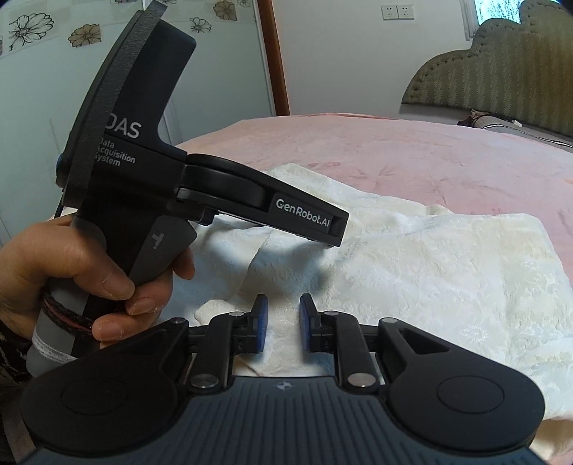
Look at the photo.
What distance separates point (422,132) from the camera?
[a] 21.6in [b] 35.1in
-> a
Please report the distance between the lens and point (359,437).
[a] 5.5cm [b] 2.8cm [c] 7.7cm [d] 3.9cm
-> d
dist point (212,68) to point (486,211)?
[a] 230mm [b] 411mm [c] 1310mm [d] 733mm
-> c
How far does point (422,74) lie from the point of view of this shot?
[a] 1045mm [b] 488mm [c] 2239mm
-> a
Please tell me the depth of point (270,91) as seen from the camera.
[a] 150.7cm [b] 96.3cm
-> a
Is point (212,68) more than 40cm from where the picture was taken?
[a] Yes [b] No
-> a
